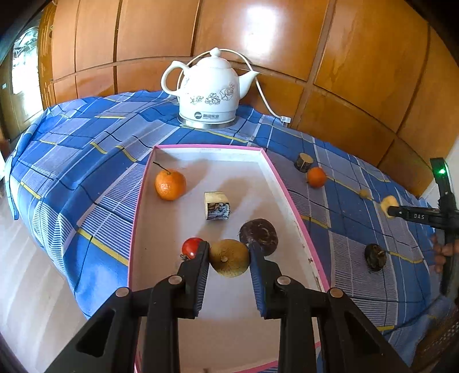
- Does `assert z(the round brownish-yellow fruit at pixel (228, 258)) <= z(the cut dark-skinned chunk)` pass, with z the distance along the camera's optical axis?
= yes
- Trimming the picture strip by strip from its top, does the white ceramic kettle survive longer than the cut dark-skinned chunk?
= no
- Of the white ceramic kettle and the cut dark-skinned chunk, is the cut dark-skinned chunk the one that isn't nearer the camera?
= no
